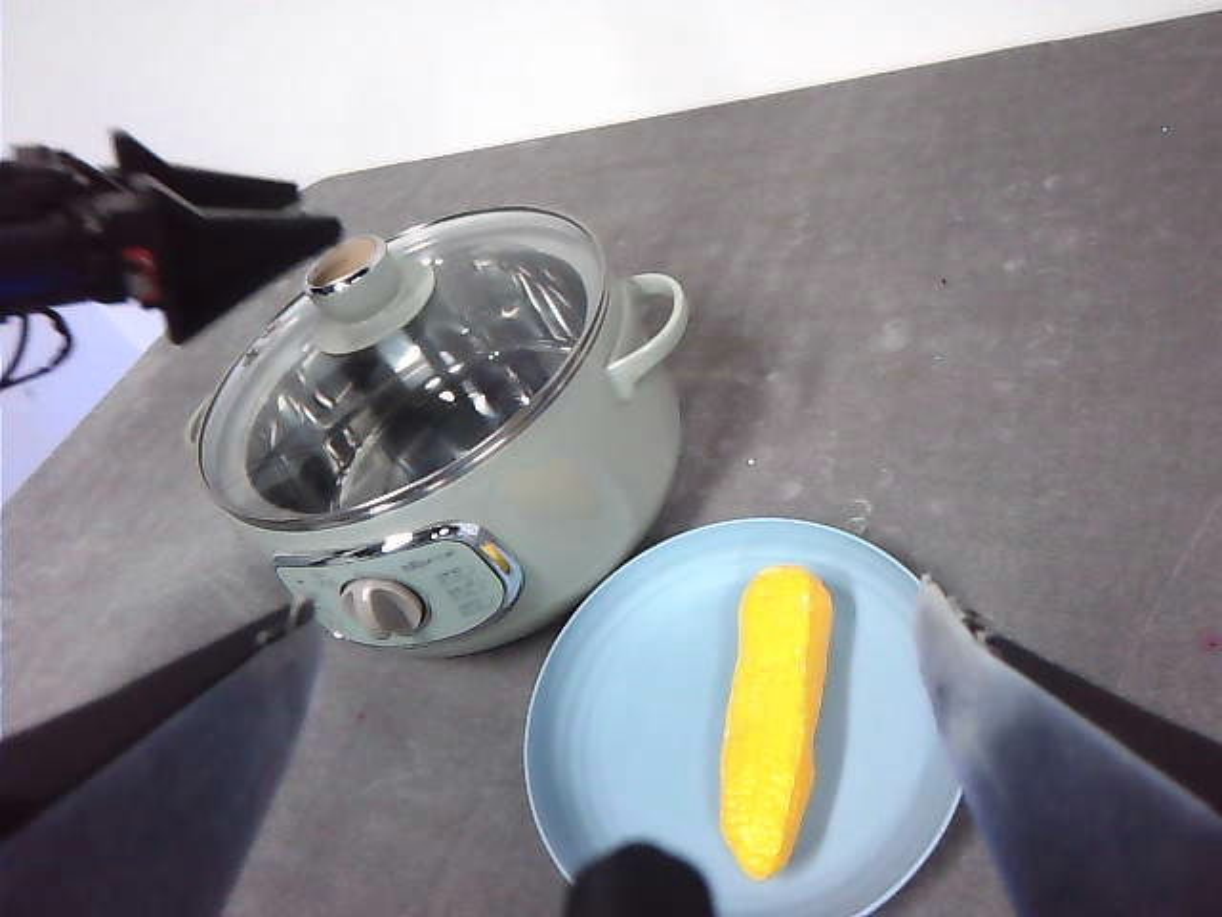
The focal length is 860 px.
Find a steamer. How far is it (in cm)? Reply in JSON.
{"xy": [554, 478], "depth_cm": 40.0}
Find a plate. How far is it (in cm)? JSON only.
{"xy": [611, 746], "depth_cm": 40.5}
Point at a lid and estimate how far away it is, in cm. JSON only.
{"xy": [411, 363], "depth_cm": 52.7}
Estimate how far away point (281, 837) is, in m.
0.439
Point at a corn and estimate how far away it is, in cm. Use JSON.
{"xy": [774, 713], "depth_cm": 35.2}
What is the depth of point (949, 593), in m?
0.403
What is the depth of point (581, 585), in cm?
43.9
